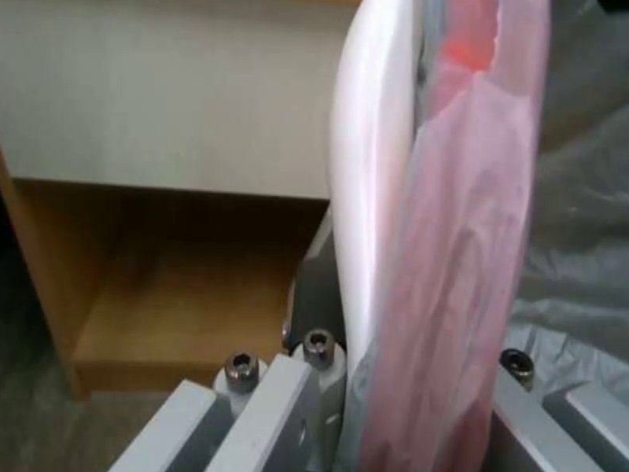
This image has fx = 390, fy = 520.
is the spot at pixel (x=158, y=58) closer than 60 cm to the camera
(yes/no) yes
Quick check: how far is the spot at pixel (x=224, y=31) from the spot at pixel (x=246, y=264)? Somewhere around 0.362 m.
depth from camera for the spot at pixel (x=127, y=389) About 0.532 m from the camera.
